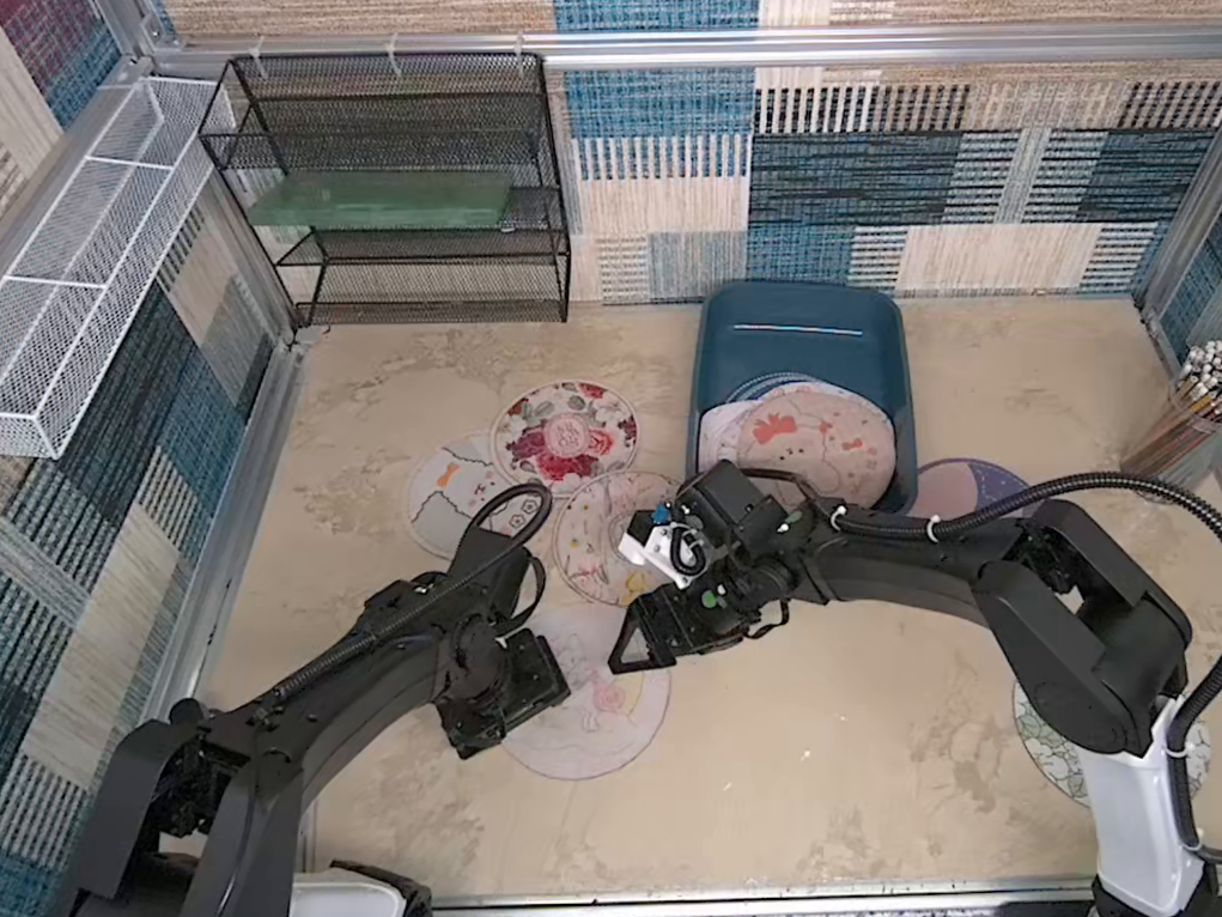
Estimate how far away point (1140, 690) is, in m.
0.54
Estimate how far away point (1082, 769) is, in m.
0.59
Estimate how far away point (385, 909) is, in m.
0.63
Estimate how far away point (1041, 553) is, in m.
0.57
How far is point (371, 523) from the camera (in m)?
1.04
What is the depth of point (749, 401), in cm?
111.8
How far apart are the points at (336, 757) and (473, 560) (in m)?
0.25
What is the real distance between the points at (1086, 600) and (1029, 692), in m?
0.07
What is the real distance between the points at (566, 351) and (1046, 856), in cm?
76.8
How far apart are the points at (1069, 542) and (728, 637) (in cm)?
37.8
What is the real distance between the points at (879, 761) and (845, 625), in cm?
13.9
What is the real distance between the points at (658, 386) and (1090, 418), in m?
0.54
